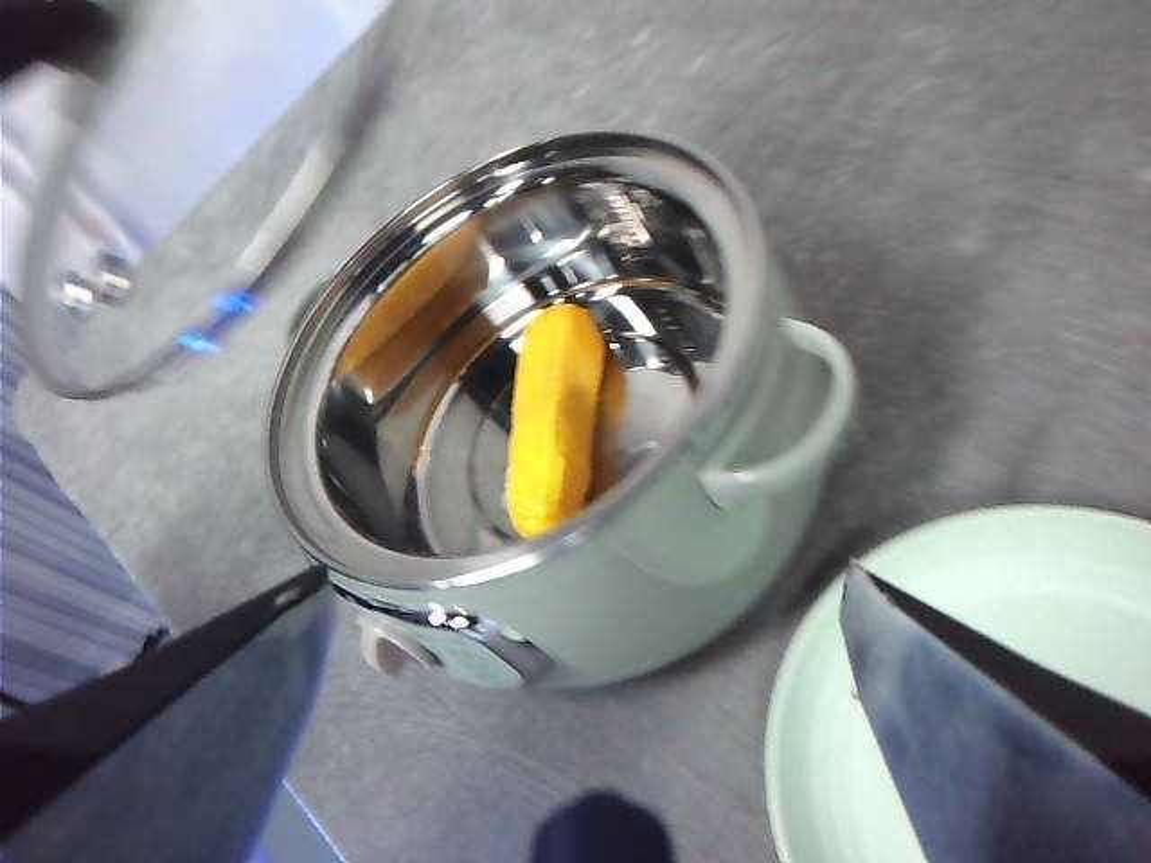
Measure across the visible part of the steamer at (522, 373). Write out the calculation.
Real span ≈ 25.6 cm
Opposite edges: (414, 204), (697, 647)
Apparent span = √((697 - 414)² + (647 - 204)²) = 526 px
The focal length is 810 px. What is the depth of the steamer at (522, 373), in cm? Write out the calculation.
Distance = focal length · real span / apparent span = 810 · 25.6 / 526 = 39.4 cm
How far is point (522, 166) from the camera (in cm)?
40.2
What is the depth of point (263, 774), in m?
0.107
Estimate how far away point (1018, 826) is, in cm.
8.9
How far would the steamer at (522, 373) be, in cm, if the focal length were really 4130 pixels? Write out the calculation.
Distance = focal length · real span / apparent span = 4130 · 25.6 / 526 = 201.0 cm
